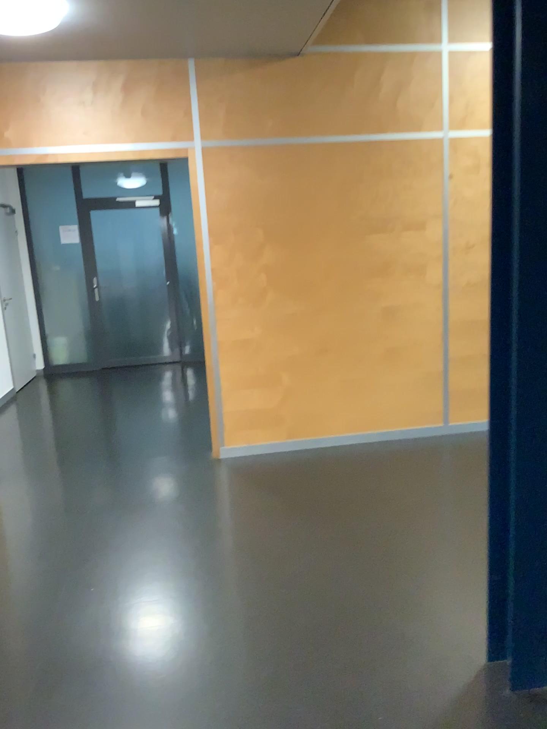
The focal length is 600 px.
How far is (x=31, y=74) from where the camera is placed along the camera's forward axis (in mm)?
3629

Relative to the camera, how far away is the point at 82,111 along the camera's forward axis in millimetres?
3668

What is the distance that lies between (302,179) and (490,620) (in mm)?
2845

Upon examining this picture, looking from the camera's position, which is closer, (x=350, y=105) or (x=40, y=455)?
(x=350, y=105)

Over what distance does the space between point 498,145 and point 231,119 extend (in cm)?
248

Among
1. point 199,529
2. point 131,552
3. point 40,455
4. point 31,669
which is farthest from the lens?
point 40,455

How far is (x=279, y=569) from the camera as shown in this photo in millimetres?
2709

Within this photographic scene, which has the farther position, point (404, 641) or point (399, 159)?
point (399, 159)

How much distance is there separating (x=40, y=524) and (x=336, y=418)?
2.04m

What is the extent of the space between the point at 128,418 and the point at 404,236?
2.59 metres

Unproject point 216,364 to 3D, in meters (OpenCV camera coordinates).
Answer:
(-0.38, 0.05, 4.07)

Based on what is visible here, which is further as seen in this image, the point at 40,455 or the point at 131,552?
the point at 40,455

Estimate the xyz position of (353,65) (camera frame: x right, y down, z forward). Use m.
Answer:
(0.52, -1.87, 3.88)

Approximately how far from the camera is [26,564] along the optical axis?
288 cm

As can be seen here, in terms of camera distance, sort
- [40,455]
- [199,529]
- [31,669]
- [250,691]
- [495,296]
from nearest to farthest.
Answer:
[495,296]
[250,691]
[31,669]
[199,529]
[40,455]

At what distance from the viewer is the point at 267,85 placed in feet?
12.5

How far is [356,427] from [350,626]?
6.94 feet

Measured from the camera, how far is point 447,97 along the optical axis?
3975mm

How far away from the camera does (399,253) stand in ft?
13.5

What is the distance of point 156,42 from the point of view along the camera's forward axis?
3281 mm

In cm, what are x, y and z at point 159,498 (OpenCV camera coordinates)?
(-66, 83, 353)

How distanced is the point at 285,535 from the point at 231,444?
126 cm

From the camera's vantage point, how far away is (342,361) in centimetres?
420
